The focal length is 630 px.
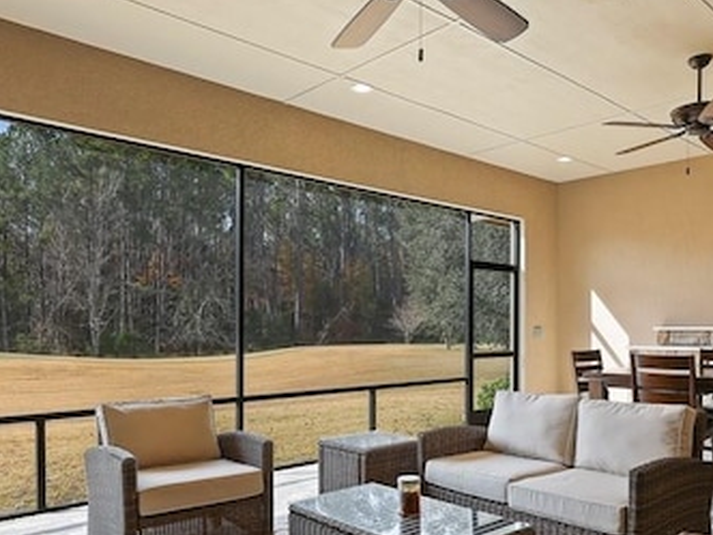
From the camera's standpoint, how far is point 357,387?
571cm

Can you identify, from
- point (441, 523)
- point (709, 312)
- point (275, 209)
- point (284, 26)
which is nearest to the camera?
point (441, 523)

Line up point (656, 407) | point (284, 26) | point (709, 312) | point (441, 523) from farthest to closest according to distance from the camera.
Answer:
1. point (709, 312)
2. point (284, 26)
3. point (656, 407)
4. point (441, 523)

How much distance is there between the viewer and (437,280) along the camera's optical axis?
6613 millimetres

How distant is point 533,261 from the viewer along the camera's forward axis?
24.7ft

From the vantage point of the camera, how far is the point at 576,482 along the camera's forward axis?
2.89 m

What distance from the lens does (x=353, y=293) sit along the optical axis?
5.88 metres

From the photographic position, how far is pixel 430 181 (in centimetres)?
642

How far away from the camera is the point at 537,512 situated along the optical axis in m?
2.84

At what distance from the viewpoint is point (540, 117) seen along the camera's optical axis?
5504mm

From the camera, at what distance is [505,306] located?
7.30 metres

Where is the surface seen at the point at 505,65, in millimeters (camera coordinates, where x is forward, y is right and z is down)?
(4492, 1042, -1368)

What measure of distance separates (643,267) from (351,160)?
364 centimetres

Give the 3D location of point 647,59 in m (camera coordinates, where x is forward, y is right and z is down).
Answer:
(4.29, 1.96, -1.38)

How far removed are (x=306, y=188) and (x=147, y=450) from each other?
9.21 ft

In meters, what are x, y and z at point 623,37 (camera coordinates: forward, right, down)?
(4.02, 1.67, -1.41)

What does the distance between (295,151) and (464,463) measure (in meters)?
3.04

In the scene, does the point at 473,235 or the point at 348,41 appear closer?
the point at 348,41

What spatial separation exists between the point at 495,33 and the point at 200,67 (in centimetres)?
243

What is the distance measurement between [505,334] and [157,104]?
14.7 ft

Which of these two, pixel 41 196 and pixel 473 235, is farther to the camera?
pixel 473 235

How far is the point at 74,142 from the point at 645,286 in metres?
5.81

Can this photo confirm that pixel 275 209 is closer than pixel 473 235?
Yes
